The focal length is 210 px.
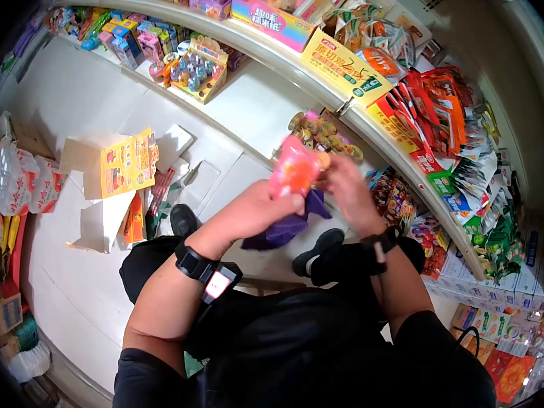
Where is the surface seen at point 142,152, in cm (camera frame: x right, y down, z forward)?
(-48.0, -19.2, 65.3)

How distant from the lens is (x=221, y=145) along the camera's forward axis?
0.860 m

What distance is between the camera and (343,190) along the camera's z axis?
35.2 centimetres

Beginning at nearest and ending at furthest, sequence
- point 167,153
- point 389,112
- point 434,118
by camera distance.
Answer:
1. point 434,118
2. point 389,112
3. point 167,153

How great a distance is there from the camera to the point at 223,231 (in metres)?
0.274

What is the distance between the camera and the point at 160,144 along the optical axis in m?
0.781

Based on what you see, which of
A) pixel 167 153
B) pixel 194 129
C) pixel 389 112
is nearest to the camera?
pixel 389 112

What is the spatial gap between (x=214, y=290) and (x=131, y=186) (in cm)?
63.5

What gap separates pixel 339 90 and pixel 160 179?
2.431 feet

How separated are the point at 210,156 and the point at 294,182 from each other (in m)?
0.656

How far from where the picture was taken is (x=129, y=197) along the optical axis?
65.8 centimetres

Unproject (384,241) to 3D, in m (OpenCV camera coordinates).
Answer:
(0.203, 0.067, 0.334)

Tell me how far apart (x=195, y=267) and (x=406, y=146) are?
0.441 metres

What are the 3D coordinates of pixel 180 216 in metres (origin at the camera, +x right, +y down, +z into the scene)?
(-0.354, 0.045, 0.751)

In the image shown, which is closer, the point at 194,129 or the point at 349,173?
the point at 349,173

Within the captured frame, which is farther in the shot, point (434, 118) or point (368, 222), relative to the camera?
point (368, 222)

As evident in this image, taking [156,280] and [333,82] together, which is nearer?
[156,280]

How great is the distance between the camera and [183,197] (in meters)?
0.808

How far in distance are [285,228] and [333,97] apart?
0.262 meters

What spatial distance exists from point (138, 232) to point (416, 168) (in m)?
0.938

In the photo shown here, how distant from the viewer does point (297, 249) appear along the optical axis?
916 mm

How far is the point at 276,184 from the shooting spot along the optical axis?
0.899 feet

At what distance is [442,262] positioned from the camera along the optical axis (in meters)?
0.750
